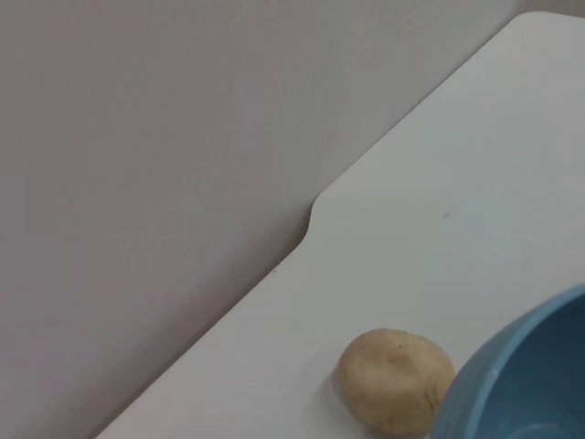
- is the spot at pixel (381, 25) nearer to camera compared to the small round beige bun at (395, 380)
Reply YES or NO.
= NO
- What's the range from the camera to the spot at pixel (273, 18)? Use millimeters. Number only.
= 349
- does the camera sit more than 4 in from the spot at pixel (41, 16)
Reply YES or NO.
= YES
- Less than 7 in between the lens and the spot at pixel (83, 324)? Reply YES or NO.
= NO
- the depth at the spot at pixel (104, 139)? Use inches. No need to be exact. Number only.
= 11
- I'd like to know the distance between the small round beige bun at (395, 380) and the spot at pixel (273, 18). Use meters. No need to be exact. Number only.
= 0.23
